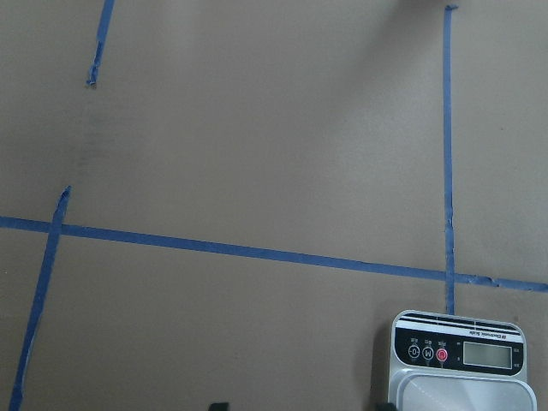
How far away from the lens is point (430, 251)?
431 mm

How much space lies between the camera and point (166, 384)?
1.172ft

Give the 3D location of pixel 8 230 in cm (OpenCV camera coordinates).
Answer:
(-24.2, 2.1, 36.1)

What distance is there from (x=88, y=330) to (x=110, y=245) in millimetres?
78

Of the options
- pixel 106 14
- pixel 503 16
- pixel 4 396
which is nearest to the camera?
pixel 4 396

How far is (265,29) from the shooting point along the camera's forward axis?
1.489 feet

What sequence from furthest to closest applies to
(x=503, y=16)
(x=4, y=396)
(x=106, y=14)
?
(x=503, y=16) → (x=106, y=14) → (x=4, y=396)

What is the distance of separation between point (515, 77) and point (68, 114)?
1.730ft

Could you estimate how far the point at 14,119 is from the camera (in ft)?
1.257

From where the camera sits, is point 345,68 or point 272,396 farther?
point 345,68

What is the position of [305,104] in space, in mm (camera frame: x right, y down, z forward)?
(34, -115, 443)

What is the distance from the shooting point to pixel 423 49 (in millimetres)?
487

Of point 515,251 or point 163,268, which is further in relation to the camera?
point 515,251

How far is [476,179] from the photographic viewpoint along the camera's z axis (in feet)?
1.514

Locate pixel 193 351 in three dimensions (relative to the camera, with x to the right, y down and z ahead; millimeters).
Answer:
(-74, 133, 367)

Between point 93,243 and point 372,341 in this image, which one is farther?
point 372,341

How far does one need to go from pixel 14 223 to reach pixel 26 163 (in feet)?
0.192

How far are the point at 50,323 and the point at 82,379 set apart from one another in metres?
0.057

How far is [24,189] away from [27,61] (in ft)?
0.438

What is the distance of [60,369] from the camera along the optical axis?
0.345 metres

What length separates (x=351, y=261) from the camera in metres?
0.414

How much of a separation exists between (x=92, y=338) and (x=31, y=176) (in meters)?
0.162

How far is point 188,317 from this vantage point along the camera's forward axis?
37.3 centimetres
